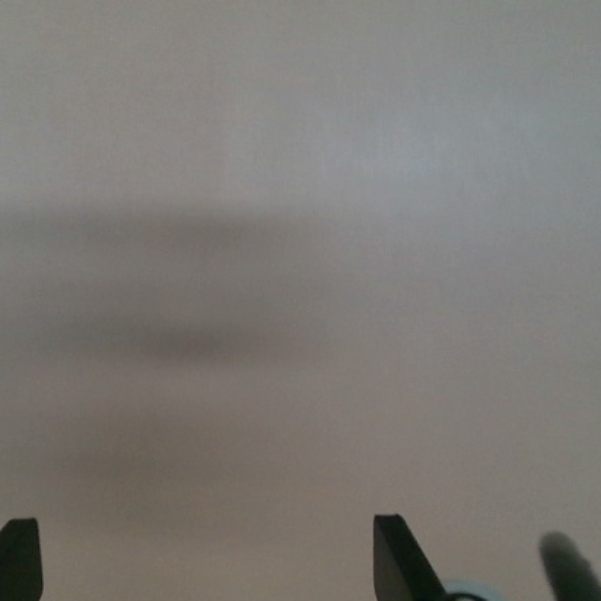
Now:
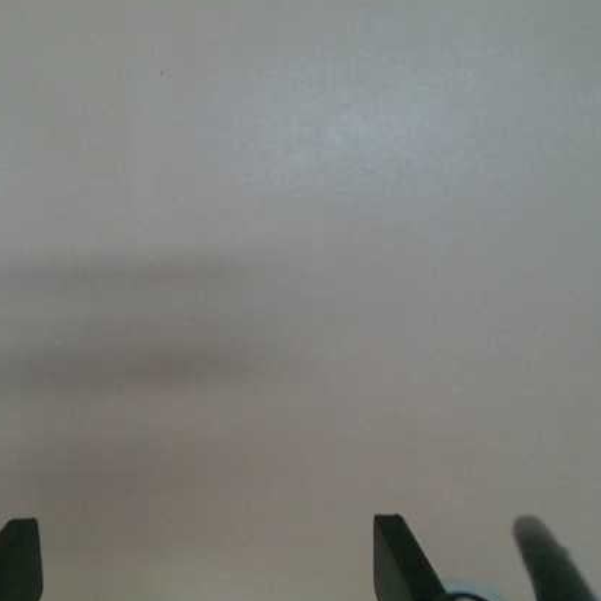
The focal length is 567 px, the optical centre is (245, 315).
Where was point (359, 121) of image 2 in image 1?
[485, 224]
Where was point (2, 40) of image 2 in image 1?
[74, 105]
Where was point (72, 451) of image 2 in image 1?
[117, 557]
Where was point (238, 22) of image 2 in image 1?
[350, 100]
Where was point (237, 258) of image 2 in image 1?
[322, 369]
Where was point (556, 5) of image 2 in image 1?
out of view
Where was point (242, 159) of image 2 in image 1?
[340, 258]
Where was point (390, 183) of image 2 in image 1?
[514, 298]
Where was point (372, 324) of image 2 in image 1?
[475, 456]
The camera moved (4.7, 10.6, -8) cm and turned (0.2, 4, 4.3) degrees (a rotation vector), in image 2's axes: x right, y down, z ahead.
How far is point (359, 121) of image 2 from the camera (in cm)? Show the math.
In image 1: (485, 224)
Lens distortion: small
Without the rotation = (485, 224) rotated by (-0.2, -4, -4.3) degrees = (432, 213)
Disparity in y = 213 - 121 = 92 px
Pixels from centre = 213 - 315 = -102 px
Depth = (focal length · move down - pixels from centre · move ahead) / disparity = (567 · 10.6 - (-102) · (-8)) / 92 = (6010.2 - 816) / 92 = 5194.2 / 92 = 56.5 cm
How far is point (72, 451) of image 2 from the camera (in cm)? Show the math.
In image 1: (117, 557)
Lens distortion: small
Without the rotation = (117, 557) rotated by (-0.2, -4, -4.3) degrees = (94, 574)
Disparity in y = 574 - 451 = 123 px
Pixels from centre = 574 - 315 = 259 px
Depth = (focal length · move down - pixels from centre · move ahead) / disparity = (567 · 10.6 - 259 · (-8)) / 123 = (6010.2 - (-2072)) / 123 = 8082.2 / 123 = 65.7 cm
